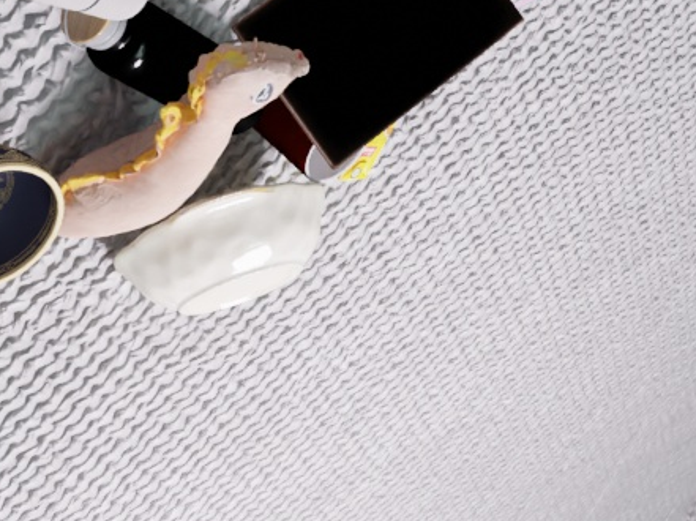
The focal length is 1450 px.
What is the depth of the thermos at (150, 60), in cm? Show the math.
Opposite edges: (66, 12), (186, 87)
Physical size parallel to the image plane ≈ 10.4 cm
Apparent size = √((186 − 66)² + (87 − 12)²) = 142 px
Distance from the camera = focal length × physical size ÷ apparent size = 1450 × 10.4 ÷ 142 = 106.2 cm
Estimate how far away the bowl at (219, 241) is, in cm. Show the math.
Opposite edges: (115, 270), (326, 199)
Physical size parallel to the image plane ≈ 18.6 cm
Apparent size = √((326 − 115)² + (270 − 199)²) = 223 px
Distance from the camera = focal length × physical size ÷ apparent size = 1450 × 18.6 ÷ 223 = 120.9 cm
